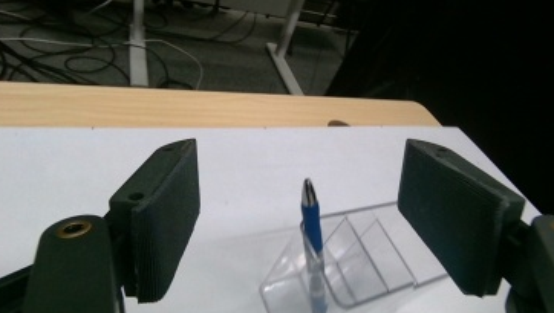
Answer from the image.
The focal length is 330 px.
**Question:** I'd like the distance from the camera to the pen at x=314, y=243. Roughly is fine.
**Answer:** 214 mm

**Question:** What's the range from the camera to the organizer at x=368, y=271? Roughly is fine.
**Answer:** 259 mm

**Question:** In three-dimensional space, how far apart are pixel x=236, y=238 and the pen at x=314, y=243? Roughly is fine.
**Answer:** 118 mm

